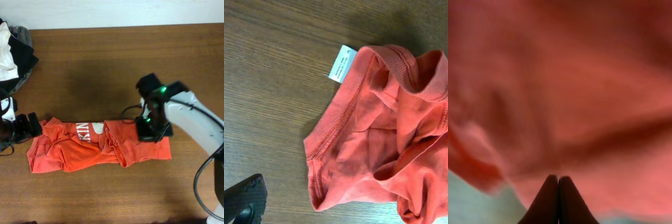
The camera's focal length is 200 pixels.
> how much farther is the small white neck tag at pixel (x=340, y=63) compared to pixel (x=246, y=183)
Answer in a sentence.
The small white neck tag at pixel (x=340, y=63) is 10.6 centimeters farther back.
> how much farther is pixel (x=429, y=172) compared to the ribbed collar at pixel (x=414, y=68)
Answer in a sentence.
Pixel (x=429, y=172) is 2.4 centimeters farther back.
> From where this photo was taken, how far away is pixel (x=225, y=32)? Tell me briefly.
Close to 18.3 centimeters.
